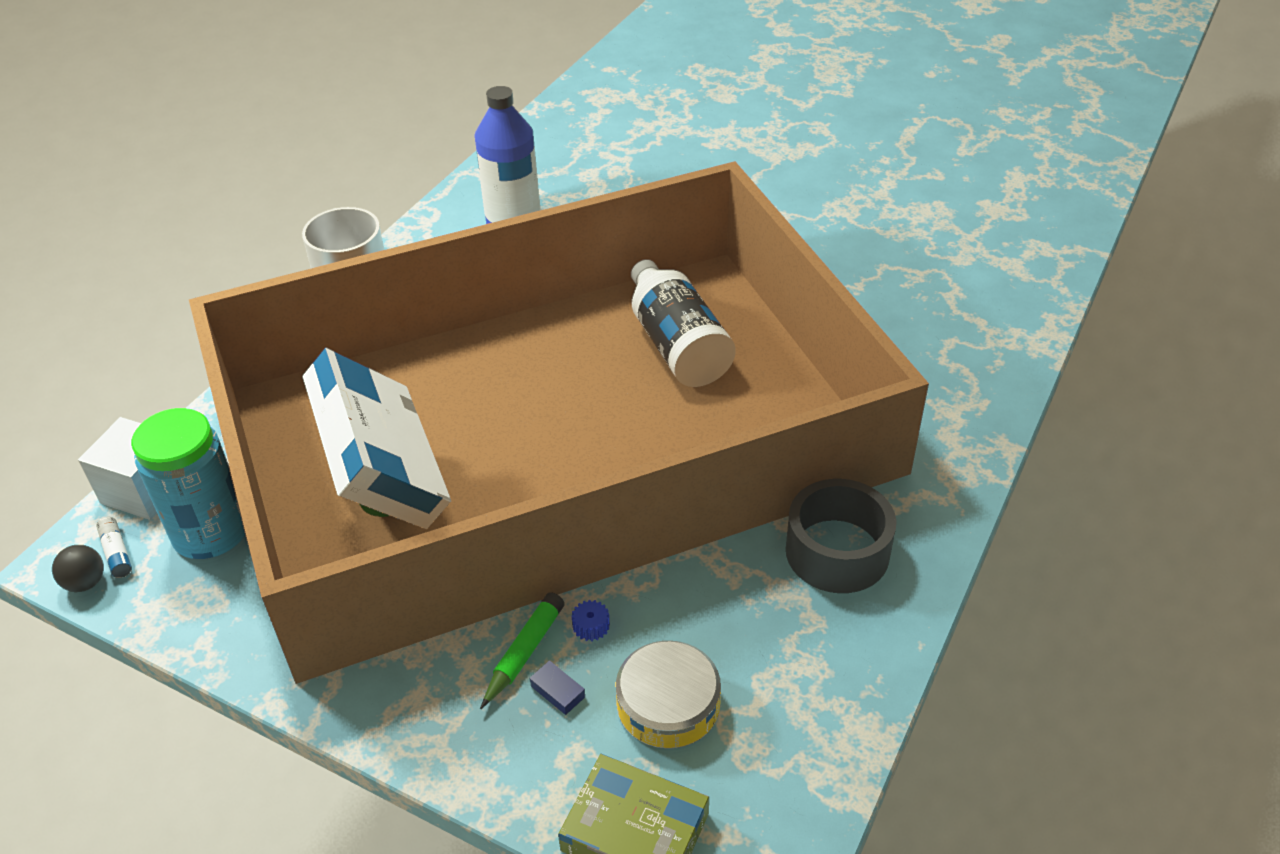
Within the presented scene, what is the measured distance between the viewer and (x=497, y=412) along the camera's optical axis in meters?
1.253

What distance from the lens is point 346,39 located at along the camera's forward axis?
3.239 m

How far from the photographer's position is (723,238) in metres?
1.416

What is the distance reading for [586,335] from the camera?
1.336m

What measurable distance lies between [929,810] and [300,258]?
5.493 ft

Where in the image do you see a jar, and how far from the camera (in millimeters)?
(189,482), 1052 millimeters

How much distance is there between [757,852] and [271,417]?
2.181 feet

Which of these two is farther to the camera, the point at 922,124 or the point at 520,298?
the point at 922,124

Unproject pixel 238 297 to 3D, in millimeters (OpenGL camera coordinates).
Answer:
(-400, 129, -1214)

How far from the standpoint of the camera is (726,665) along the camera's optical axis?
1033mm

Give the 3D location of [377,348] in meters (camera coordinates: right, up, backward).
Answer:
(-0.285, 0.085, -1.324)

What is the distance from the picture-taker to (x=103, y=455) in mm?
1139

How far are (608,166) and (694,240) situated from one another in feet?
0.785

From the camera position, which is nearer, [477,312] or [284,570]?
[284,570]

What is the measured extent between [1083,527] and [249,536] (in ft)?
4.764

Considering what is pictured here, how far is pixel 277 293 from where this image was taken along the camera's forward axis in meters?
1.229

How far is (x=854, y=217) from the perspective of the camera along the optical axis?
148.7 centimetres

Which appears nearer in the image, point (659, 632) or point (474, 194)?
point (659, 632)
